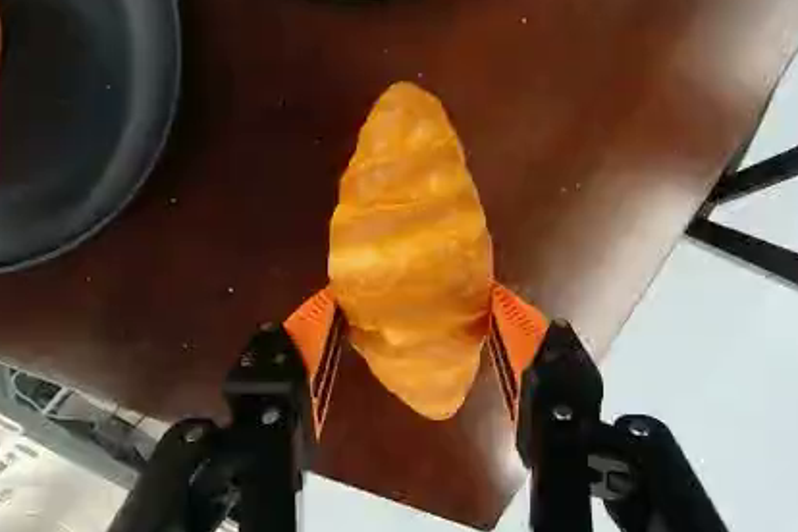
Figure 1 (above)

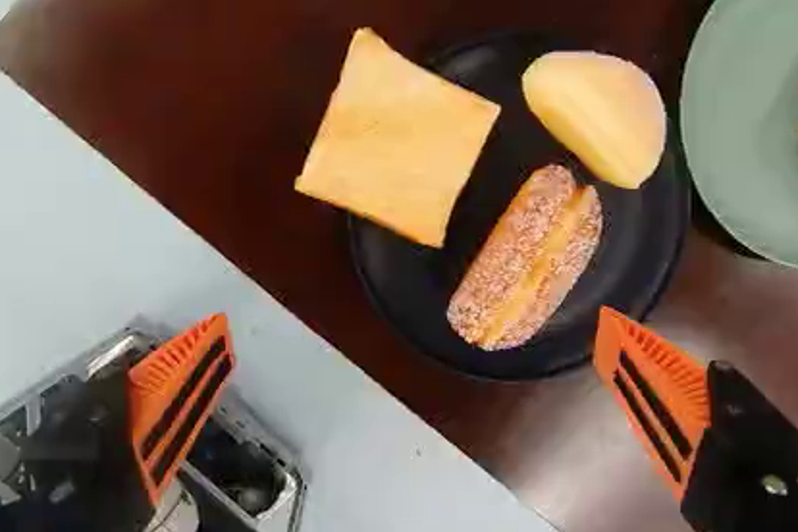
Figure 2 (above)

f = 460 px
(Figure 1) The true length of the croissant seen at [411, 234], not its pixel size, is one hundred twenty-four millimetres.
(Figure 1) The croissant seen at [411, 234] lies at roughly one hundred fifty-nine millimetres from the camera.
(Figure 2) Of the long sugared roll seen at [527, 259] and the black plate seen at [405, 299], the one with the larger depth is the black plate.
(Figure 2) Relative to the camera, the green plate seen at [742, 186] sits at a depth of three hundred forty-eight millimetres.
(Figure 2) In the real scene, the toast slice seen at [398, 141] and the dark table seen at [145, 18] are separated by one hundred ninety-seven millimetres, point to point.
